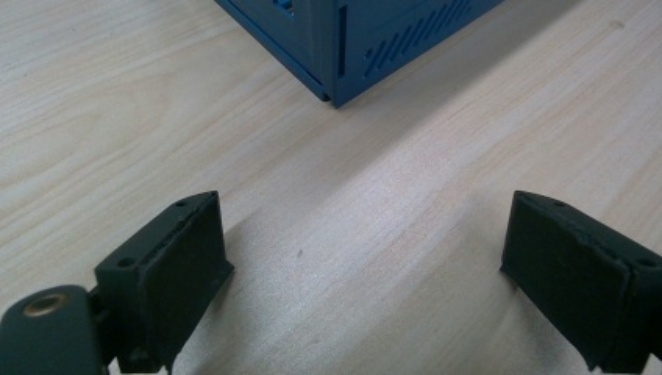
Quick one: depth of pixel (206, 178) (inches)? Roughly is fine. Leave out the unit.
5
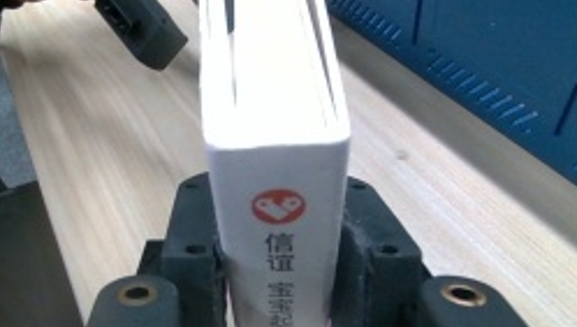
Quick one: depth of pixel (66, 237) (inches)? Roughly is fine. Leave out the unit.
8
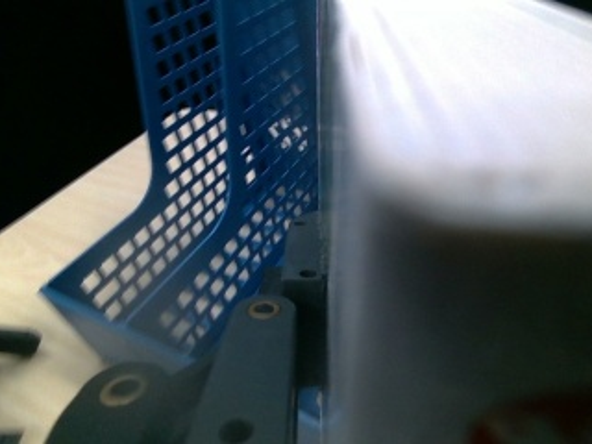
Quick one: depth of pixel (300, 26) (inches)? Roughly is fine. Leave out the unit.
13
